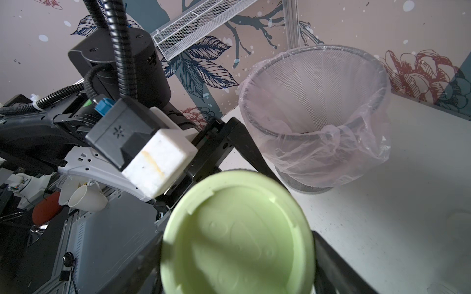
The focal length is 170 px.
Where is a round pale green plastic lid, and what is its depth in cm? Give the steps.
Location: (238, 245)
Edges: (164, 232), (311, 232)
Apparent size = 311 − 164 = 147 px
Real size ≈ 7.3 cm
Distance from the camera = focal length × real size / apparent size = 170 × 7.3 / 147 = 8.4 cm
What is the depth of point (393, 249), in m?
0.337
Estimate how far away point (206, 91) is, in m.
0.736
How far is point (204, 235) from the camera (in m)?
0.090
